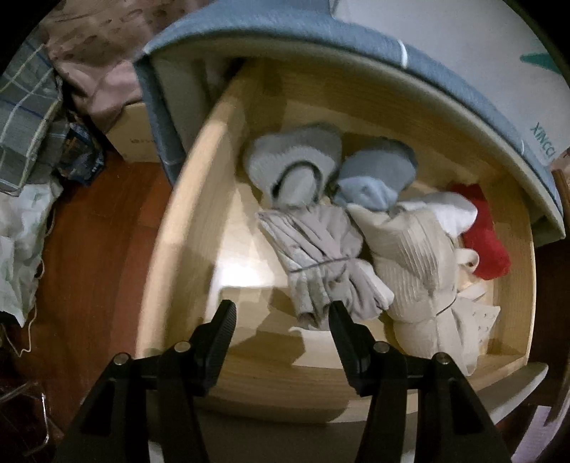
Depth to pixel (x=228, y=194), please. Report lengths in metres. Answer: 0.18
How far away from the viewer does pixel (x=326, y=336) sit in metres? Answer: 0.17
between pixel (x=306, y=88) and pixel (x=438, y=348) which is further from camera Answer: pixel (x=306, y=88)
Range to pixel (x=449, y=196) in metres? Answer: 0.17
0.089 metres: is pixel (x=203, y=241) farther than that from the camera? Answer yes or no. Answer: yes
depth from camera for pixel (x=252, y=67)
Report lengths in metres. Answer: 0.15
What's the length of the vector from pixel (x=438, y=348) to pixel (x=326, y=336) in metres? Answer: 0.10
